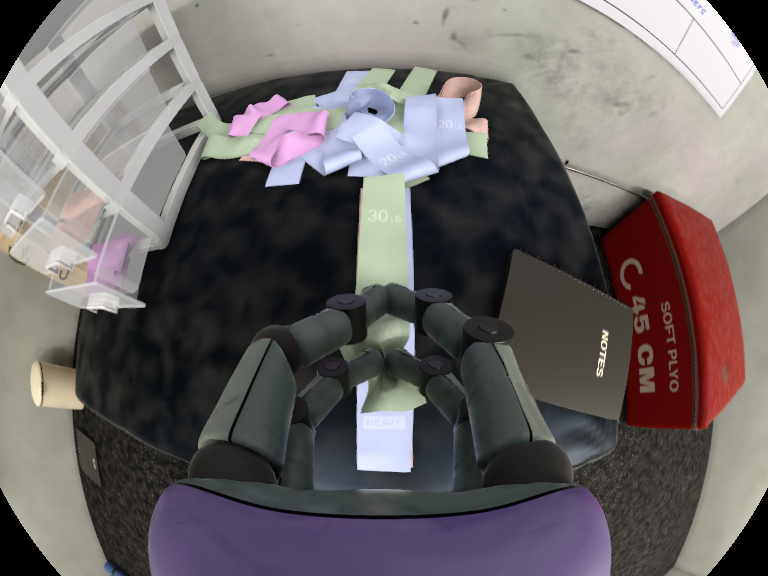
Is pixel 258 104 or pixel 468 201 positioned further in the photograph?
pixel 258 104

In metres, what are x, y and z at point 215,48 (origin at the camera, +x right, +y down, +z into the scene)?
(-0.391, -0.556, 0.327)

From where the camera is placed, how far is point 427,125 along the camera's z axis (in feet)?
1.108

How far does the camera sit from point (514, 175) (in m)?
0.317

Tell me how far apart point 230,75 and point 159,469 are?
1.469m

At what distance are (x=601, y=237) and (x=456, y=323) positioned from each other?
141.7cm

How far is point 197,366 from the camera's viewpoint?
23.5 centimetres

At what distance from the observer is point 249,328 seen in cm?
25.0

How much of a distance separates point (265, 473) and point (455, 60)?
69.9cm

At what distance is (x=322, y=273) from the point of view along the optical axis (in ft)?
0.885

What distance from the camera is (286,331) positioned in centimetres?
8.1

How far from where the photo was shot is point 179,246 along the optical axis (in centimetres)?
28.6

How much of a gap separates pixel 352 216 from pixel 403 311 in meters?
0.207

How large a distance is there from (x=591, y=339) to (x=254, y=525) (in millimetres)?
330

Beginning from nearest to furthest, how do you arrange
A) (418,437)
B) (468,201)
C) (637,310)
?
(418,437), (468,201), (637,310)

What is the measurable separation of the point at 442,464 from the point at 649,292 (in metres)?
1.101

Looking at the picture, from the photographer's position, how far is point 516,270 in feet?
0.841

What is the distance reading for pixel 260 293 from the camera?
0.862ft

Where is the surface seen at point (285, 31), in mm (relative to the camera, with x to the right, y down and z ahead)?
(-212, -551, 336)

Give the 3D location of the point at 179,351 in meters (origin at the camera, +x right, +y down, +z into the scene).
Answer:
(-0.246, 0.076, 0.240)

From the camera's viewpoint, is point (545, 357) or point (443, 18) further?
point (443, 18)

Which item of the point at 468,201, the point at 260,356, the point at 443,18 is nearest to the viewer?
the point at 260,356

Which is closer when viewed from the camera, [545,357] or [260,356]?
[260,356]
